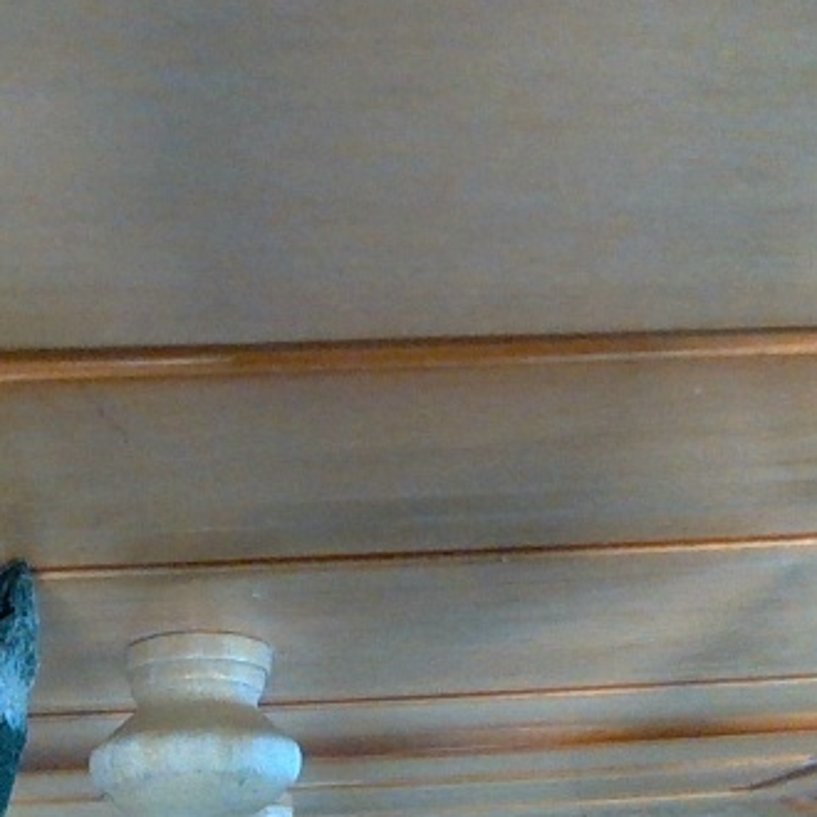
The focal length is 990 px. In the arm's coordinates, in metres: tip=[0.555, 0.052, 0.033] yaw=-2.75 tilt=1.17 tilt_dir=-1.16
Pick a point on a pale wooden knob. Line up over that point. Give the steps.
Pale wooden knob: pixel (194, 753)
Where the gripper would land: (410, 577)
Offset right in the picture ~ -0.024 m
Offset up in the picture ~ -0.012 m
Picture right, in the arm's axes = (cos(yaw), sin(yaw)) = (cos(-2.75), sin(-2.75)) = (-0.924, -0.382)
Picture up, in the arm's axes = (-sin(yaw), cos(yaw)) = (0.382, -0.924)
Move = offset right * picture right + offset up * picture up = -0.024 * (-0.924, -0.382) + (-0.012) * (0.382, -0.924) = (0.018, 0.020) m
New position = tip + move = (0.555, 0.052) + (0.018, 0.020) = (0.573, 0.072) m
Length of the move = sqrt(0.018**2 + 0.020**2) = 0.027 m
Lined up to begin with (within 0.02 m)? 0.027 >= 0.02, so no
